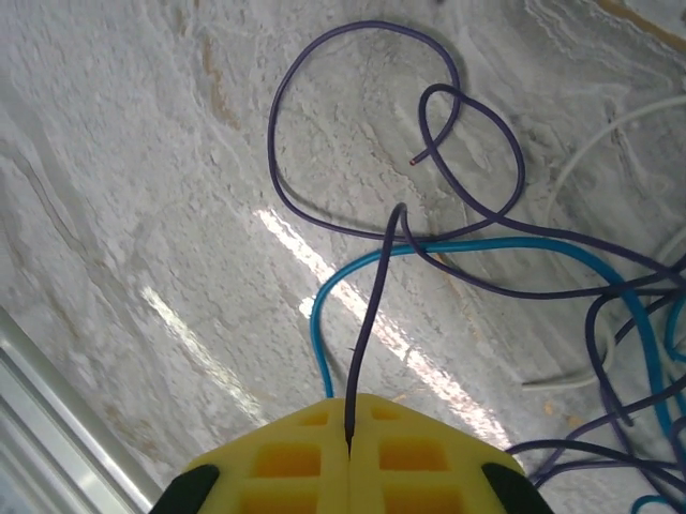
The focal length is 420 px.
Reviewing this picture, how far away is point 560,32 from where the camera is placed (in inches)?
4.22

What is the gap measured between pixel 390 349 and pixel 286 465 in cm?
7.5

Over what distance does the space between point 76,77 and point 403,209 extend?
0.479 ft

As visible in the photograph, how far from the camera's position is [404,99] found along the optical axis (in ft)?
0.410

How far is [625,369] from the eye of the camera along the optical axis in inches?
4.63

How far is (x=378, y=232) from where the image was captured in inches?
5.37

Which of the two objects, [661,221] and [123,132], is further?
[123,132]

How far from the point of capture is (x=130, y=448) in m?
0.206

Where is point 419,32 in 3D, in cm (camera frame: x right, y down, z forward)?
(2.1, -6.4, 11.9)

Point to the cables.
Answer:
(362,332)

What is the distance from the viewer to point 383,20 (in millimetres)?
122

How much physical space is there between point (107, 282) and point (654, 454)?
21.2 centimetres

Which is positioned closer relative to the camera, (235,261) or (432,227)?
(432,227)

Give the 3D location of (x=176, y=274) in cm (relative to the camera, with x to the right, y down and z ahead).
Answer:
(-6.9, 0.7, 17.1)

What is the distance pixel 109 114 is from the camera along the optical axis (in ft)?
0.548

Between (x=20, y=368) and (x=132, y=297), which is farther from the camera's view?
(x=20, y=368)

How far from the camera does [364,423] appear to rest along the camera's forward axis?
76 millimetres

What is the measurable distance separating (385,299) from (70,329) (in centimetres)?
16.3
